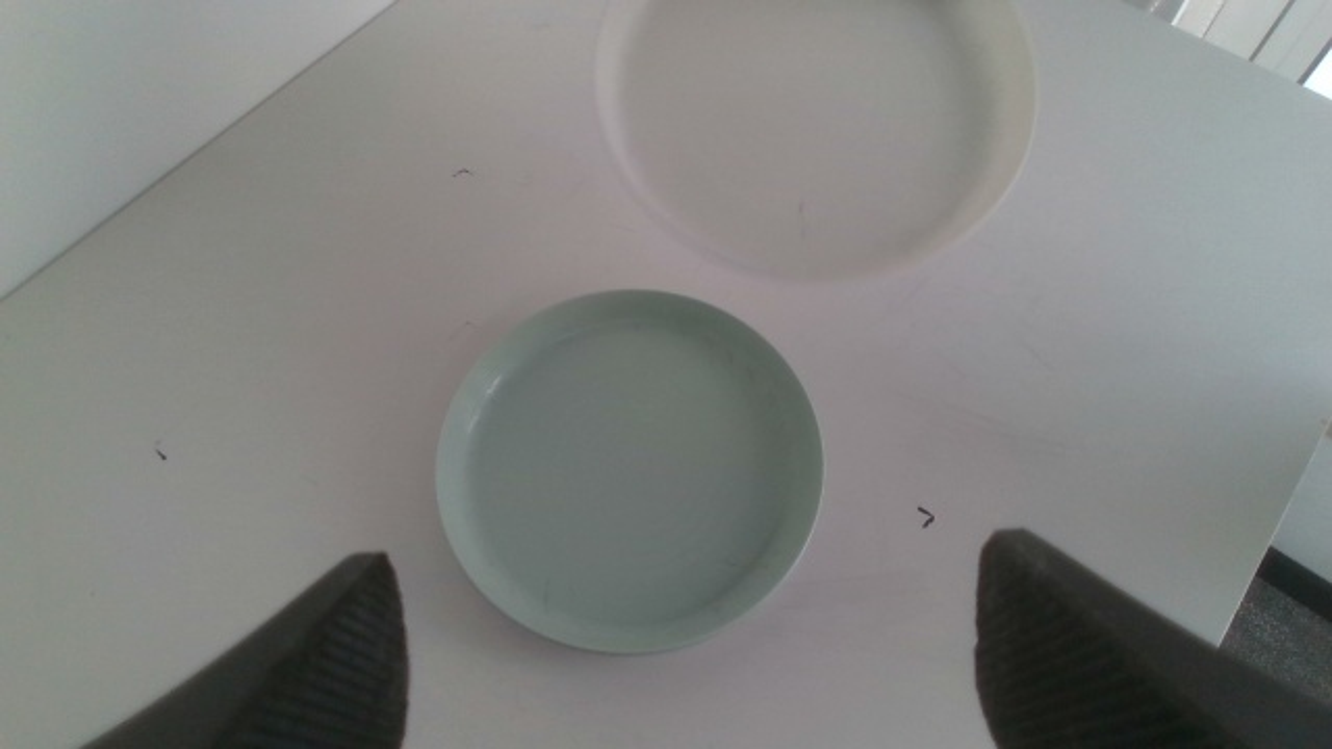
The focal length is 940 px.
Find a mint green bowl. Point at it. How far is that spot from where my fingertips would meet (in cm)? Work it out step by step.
Where the fingertips would meet: pixel (705, 605), depth ≈ 11.9 cm
Mint green bowl: pixel (631, 465), depth ≈ 48.2 cm
Forward = object depth − fingertip depth = 48.2 − 11.9 = 36.3 cm
Right of the fingertips ≈ -2.7 cm
Down from the fingertips ≈ 1.6 cm
Distance = √(forward² + right² + down²) = √(36.3² + (-2.7)² + 1.6²) = 36.4 cm
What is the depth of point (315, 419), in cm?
50.4
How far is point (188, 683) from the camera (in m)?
0.086
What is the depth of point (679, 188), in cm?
58.2
